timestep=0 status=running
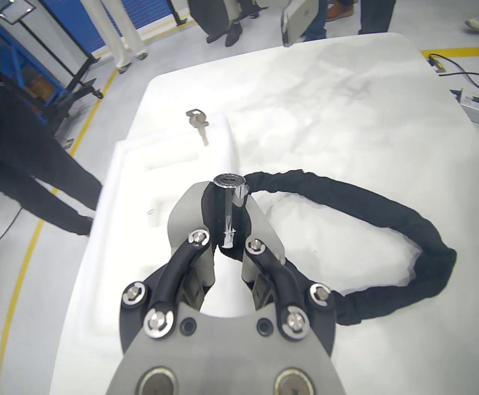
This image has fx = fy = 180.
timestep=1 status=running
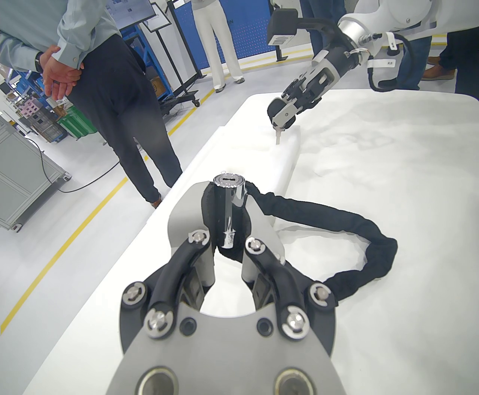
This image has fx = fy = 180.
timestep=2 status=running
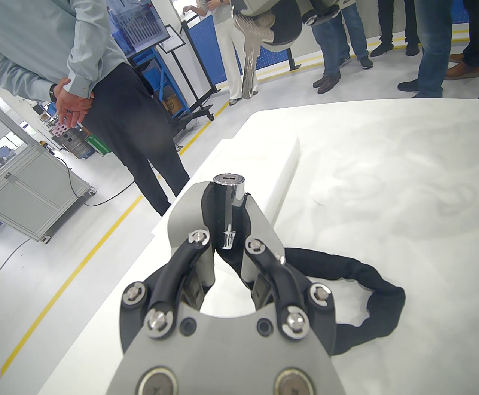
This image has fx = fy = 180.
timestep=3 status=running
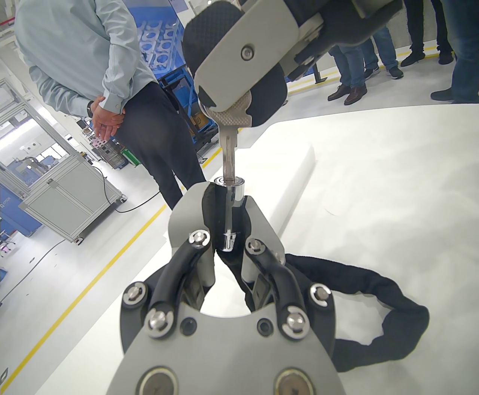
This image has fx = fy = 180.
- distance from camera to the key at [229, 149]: 10 centimetres
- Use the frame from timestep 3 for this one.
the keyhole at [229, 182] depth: 11 centimetres
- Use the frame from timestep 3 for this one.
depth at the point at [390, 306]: 17 centimetres
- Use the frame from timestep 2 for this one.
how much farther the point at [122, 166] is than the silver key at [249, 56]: 285 centimetres
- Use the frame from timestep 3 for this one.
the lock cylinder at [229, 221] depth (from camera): 11 centimetres
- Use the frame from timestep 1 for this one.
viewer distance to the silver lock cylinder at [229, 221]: 11 centimetres
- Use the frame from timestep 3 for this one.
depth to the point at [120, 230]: 216 centimetres
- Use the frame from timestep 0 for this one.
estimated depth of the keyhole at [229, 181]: 11 centimetres
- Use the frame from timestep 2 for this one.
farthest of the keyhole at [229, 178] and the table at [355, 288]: the table
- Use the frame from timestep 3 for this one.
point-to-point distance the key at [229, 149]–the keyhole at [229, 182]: 2 centimetres
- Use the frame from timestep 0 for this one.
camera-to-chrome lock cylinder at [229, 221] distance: 11 centimetres
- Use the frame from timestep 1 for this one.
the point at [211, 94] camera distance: 261 centimetres
